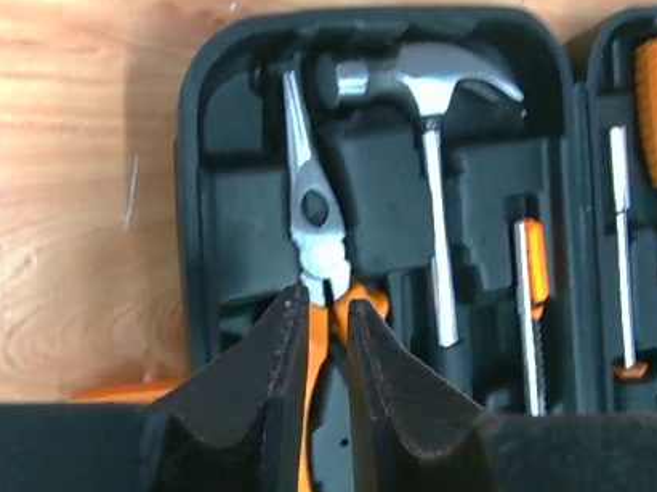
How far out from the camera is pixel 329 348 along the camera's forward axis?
0.683ft

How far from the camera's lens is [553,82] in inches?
8.88

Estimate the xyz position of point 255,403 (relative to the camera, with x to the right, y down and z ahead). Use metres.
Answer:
(-0.010, 0.020, 0.082)

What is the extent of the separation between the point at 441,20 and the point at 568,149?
0.226 feet

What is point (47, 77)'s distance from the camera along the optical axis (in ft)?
0.609

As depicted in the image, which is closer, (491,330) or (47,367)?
(47,367)

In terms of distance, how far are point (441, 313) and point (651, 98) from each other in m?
0.132

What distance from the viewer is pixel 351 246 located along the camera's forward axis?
20.3cm

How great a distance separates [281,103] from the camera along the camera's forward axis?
7.92 inches

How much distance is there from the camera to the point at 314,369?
20.0cm

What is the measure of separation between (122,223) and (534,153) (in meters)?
0.146

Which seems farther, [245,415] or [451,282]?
[451,282]

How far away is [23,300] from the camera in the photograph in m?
0.189

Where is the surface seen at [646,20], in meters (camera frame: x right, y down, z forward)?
(0.125, -0.089, 0.242)

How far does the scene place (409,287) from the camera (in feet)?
0.739

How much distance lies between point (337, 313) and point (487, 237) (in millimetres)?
62

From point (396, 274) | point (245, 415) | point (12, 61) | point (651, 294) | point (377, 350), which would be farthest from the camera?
point (651, 294)

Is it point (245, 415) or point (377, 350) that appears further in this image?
point (377, 350)

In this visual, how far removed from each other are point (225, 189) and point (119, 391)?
73 mm

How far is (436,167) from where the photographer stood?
216mm

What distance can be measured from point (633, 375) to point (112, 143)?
22.3 cm

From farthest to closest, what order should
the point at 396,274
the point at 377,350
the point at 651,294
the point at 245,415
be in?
the point at 651,294 > the point at 396,274 > the point at 377,350 > the point at 245,415

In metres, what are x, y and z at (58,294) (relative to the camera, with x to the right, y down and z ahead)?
(-0.083, 0.015, 0.193)
